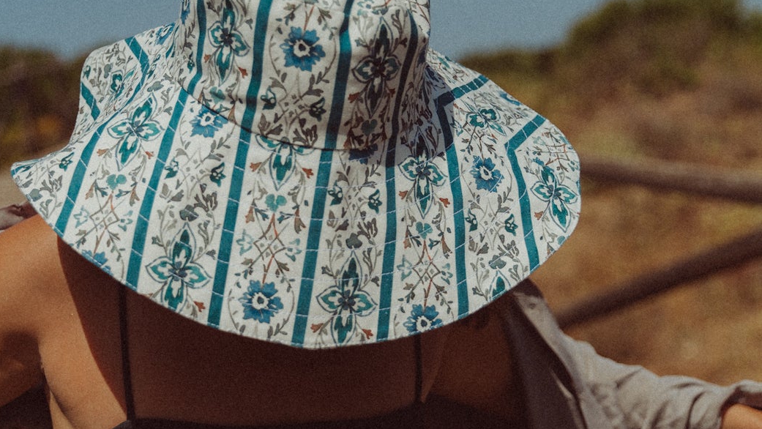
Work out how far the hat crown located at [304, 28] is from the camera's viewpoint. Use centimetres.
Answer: 141.4 cm.
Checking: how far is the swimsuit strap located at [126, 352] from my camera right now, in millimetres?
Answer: 1506 mm.
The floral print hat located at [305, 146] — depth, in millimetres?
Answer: 1444 mm.
